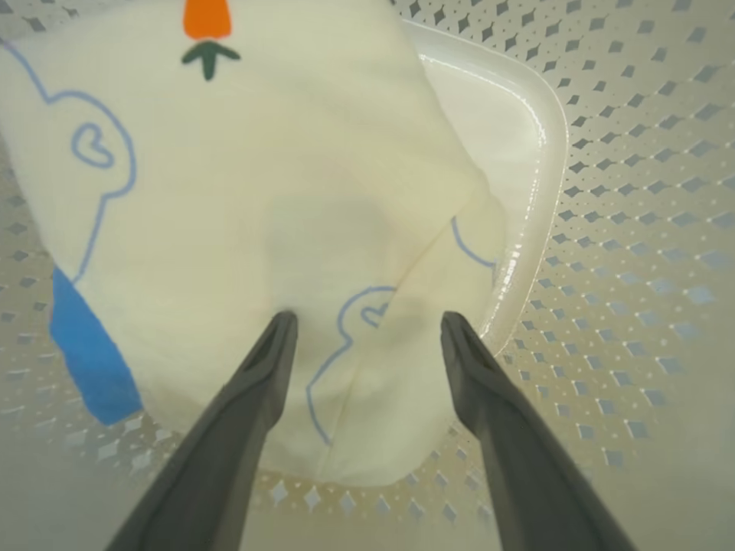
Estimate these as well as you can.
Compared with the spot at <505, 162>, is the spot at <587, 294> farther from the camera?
No.
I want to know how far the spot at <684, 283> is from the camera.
Approximately 0.115 m.
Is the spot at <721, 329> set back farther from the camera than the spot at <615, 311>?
No.
